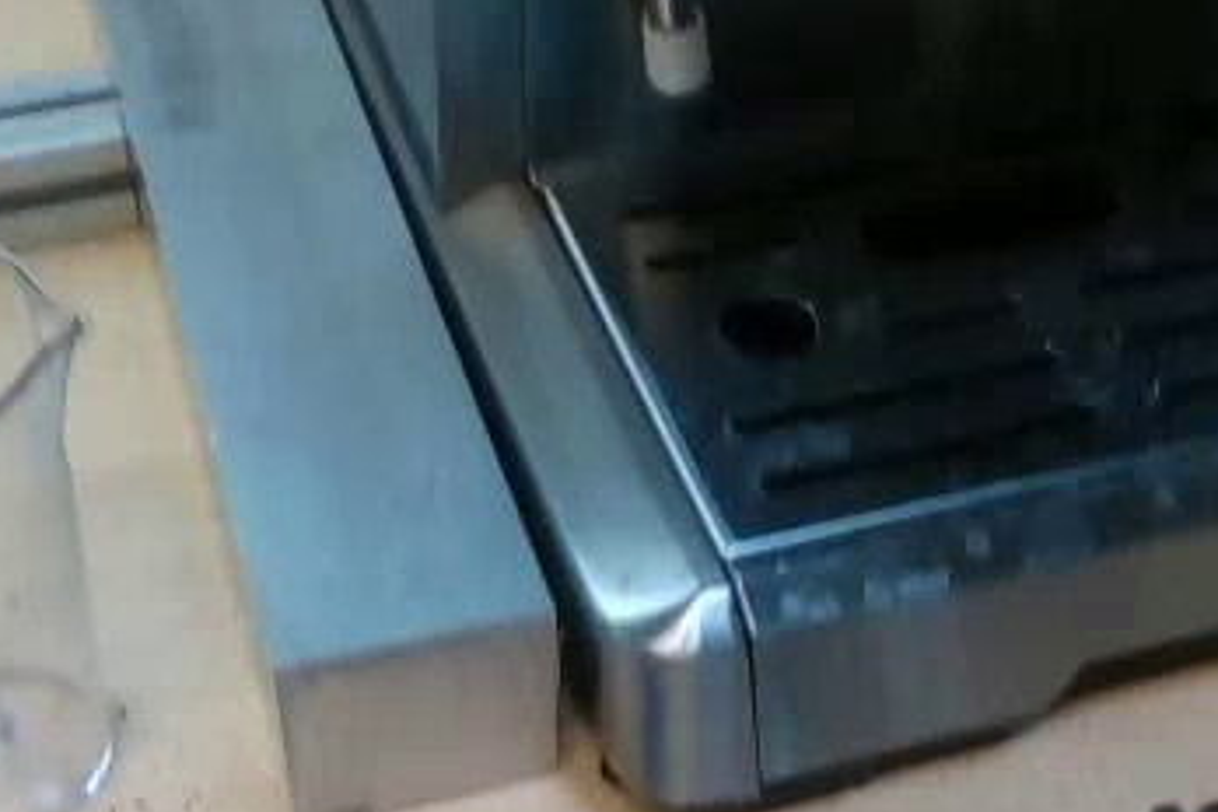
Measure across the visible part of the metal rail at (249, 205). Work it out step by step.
True span ≈ 5.0 cm
Edges: (154, 230), (385, 172)
Apparent span = √((385 − 154)² + (230 − 172)²) = 238 px
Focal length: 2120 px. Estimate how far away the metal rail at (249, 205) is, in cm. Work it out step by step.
Depth = focal length × true span / apparent span = 2120 × 5.0 / 238 = 44.5 cm
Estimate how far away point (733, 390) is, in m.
0.396
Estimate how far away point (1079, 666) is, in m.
0.393
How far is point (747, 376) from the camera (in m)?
0.398
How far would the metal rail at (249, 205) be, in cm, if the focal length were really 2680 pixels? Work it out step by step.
Depth = focal length × true span / apparent span = 2680 × 5.0 / 238 = 56.3 cm
